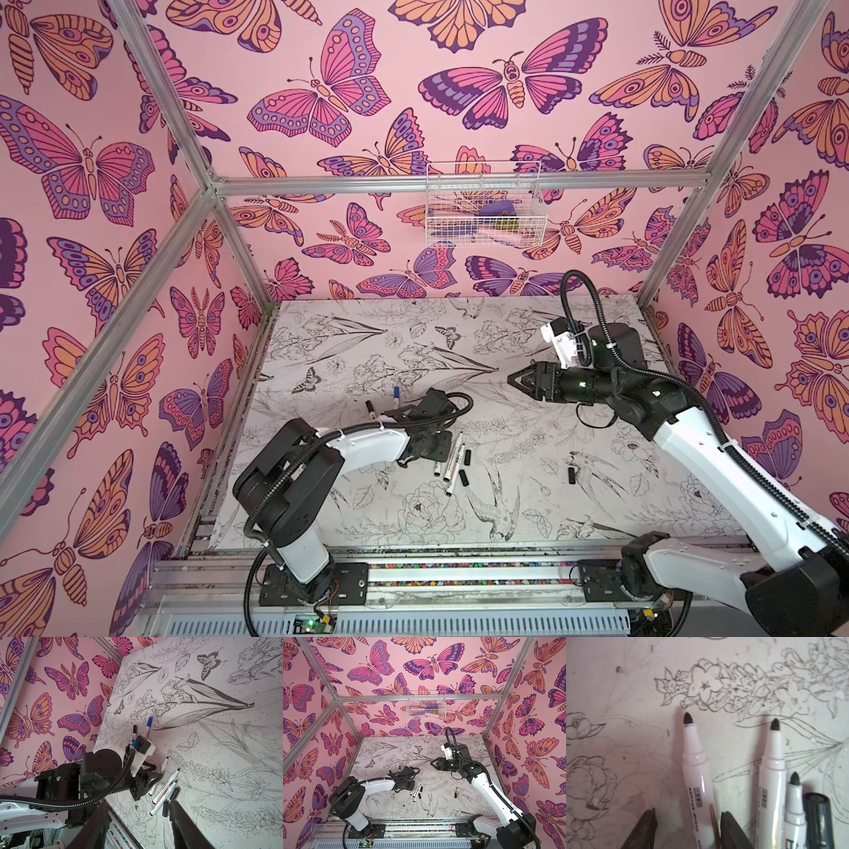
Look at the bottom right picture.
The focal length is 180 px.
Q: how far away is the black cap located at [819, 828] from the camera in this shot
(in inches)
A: Depth: 3.9 in.
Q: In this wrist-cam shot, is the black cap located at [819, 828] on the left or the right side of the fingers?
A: I'm going with right.
